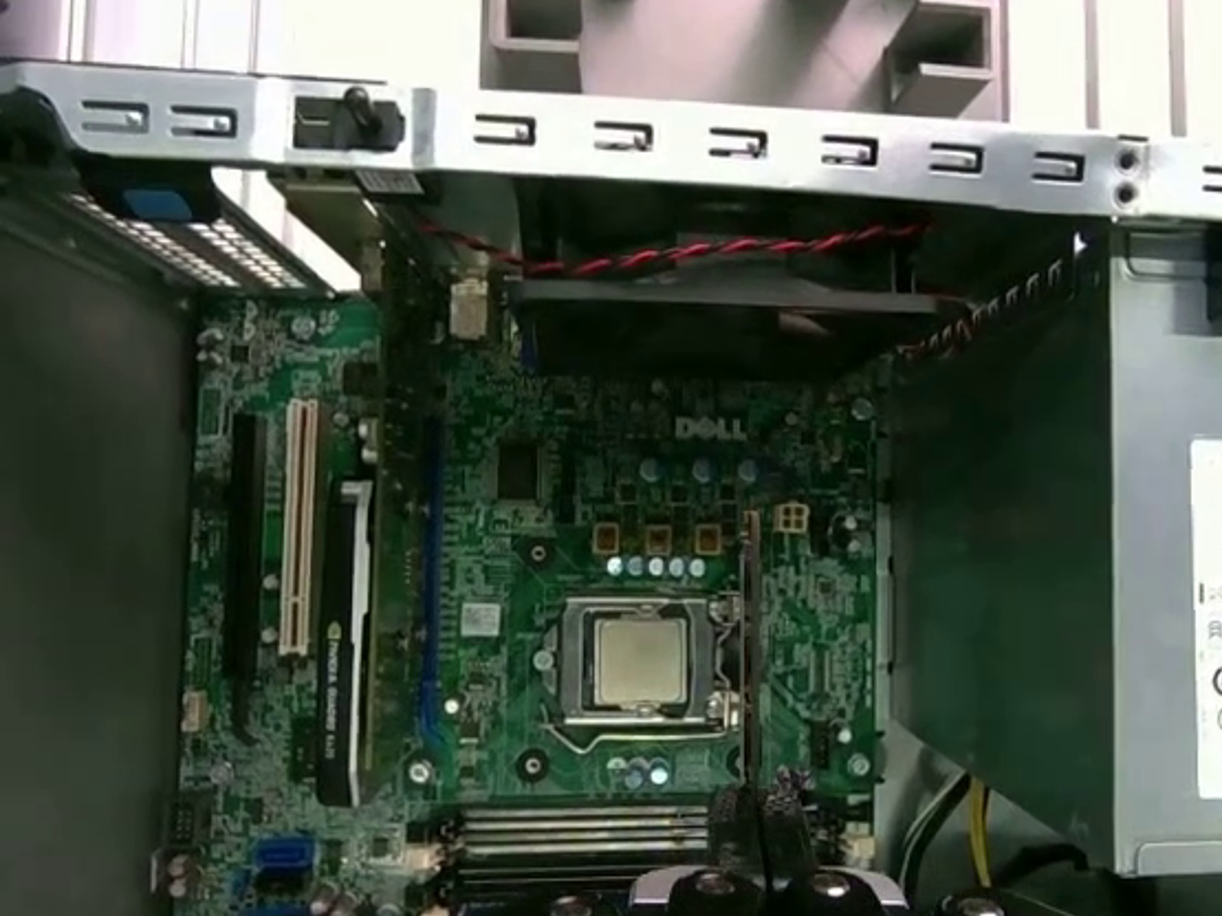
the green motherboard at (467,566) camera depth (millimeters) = 310
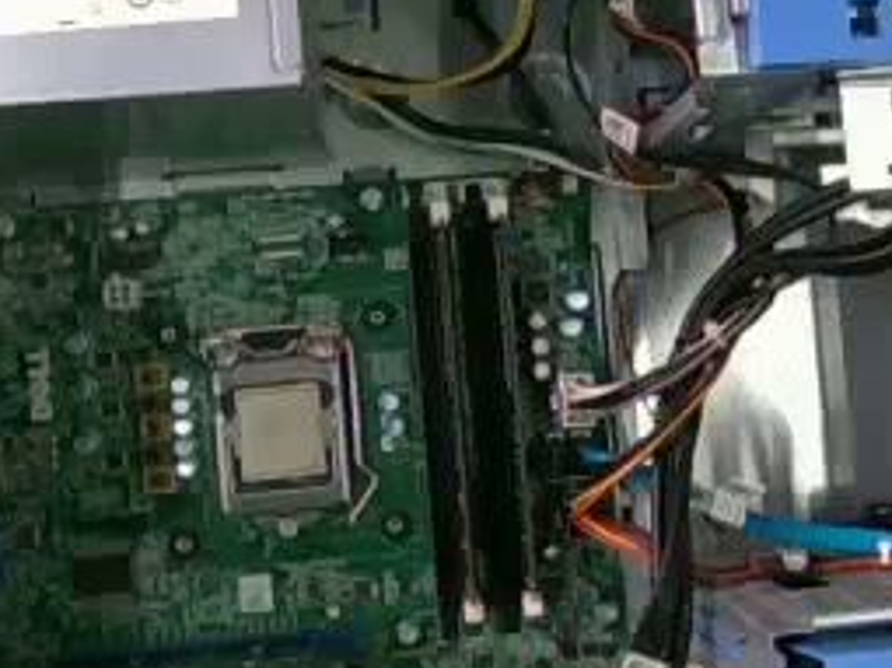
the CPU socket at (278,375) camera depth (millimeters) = 495
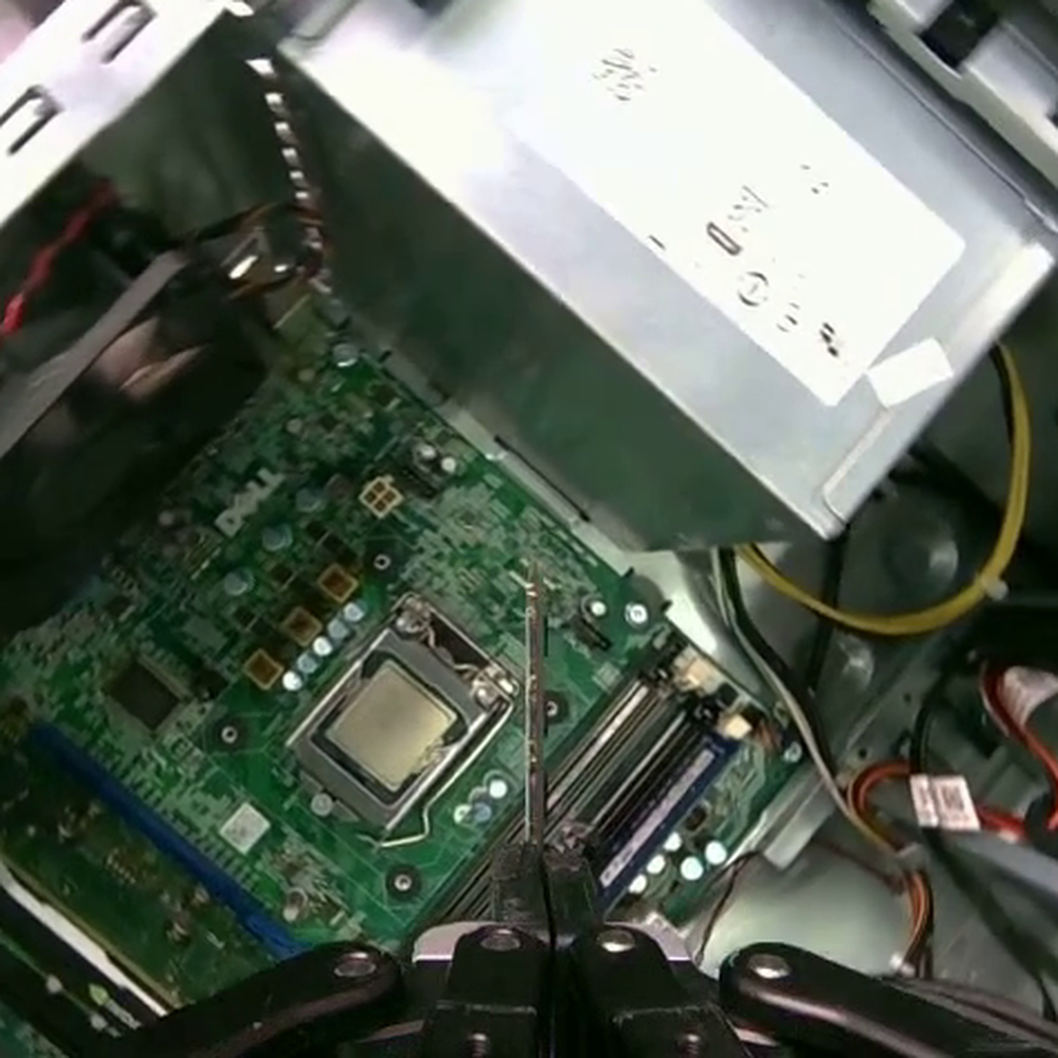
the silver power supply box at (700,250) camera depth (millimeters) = 162
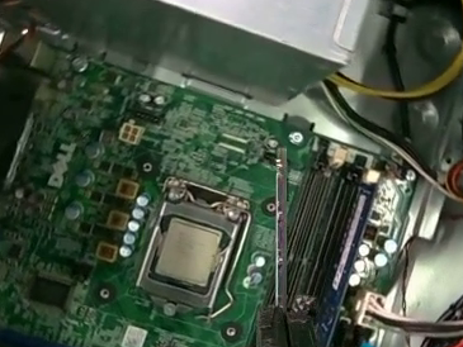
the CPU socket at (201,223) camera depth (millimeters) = 285
